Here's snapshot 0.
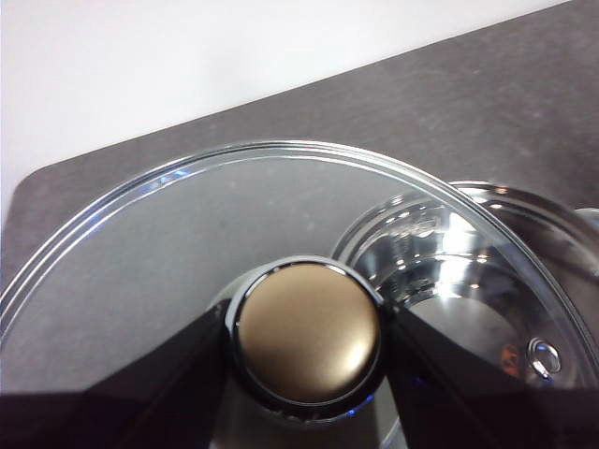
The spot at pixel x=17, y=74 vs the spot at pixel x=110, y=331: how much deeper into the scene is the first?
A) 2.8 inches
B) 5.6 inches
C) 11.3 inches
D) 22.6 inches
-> B
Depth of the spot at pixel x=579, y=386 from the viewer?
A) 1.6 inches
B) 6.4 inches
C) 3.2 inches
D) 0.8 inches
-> B
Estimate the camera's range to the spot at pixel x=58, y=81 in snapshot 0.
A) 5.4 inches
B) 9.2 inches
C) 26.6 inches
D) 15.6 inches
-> C
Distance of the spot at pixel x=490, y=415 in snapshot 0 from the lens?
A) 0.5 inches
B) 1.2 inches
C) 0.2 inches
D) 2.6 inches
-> D
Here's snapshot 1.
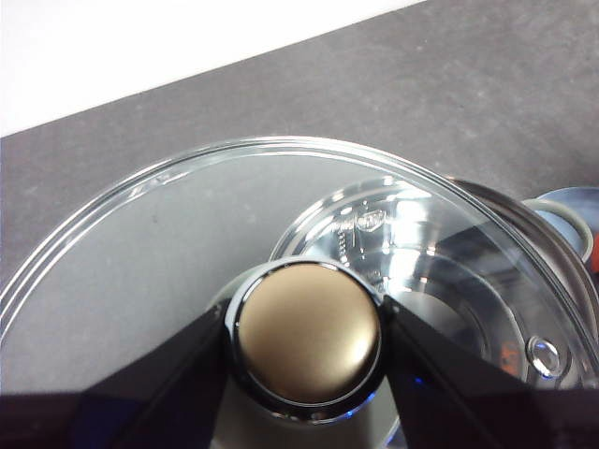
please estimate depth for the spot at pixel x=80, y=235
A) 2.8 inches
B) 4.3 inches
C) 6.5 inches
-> C
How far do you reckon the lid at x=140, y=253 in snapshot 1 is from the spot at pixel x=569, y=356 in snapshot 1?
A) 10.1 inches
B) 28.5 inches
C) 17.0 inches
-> C
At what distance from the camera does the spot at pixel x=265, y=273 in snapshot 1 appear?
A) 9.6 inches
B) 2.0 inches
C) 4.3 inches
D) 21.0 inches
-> C
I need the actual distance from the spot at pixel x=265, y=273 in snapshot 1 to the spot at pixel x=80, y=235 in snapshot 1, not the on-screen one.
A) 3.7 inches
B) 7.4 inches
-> A
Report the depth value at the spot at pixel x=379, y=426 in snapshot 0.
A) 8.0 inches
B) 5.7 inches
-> B
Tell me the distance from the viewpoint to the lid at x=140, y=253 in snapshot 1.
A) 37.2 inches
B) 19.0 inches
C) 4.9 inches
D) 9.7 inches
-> B
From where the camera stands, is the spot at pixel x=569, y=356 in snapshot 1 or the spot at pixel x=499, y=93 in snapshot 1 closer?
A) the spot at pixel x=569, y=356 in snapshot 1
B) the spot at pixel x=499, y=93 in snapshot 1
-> A
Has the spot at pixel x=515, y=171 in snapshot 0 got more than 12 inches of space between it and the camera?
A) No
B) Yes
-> B
